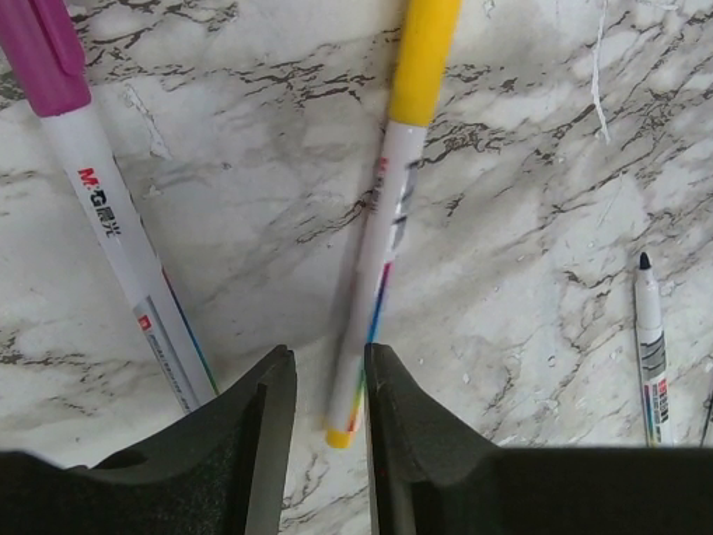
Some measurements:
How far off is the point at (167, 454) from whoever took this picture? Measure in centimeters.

7.5

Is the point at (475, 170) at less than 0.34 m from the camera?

Yes

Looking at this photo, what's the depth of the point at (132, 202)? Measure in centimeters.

11.8

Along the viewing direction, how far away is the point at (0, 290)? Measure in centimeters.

12.0

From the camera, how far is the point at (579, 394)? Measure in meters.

0.229

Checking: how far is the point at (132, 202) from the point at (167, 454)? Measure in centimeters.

6.3

